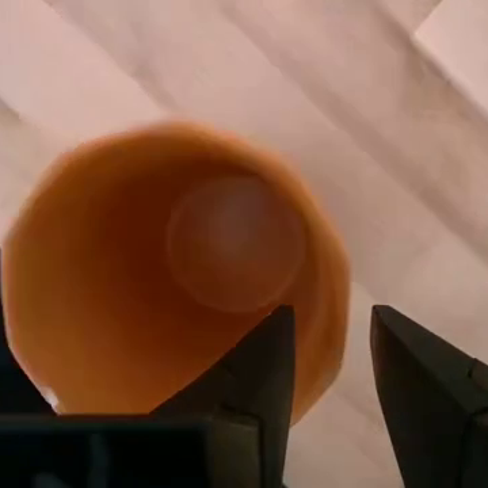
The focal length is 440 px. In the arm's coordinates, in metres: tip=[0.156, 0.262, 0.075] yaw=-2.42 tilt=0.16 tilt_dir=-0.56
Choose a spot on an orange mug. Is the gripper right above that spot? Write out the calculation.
Orange mug: pixel (171, 271)
Where the gripper would land: (332, 243)
Offset right in the picture ≈ -0.070 m
Offset up in the picture ≈ -0.008 m
Picture right, in the arm's axes = (cos(yaw), sin(yaw)) = (cos(-2.42), sin(-2.42)) = (-0.751, -0.661)
Picture up, in the arm's axes = (-sin(yaw), cos(yaw)) = (0.661, -0.751)
Move = offset right * picture right + offset up * picture up = -0.070 * (-0.751, -0.661) + (-0.008) * (0.661, -0.751) = (0.047, 0.052) m
Target = tip + move = (0.156, 0.262) + (0.047, 0.052) = (0.203, 0.314) m
Length of the move = sqrt(0.047^2 + 0.052^2) = 0.070 m
Lined up (within 0.02 m)? 0.070 >= 0.02, so no
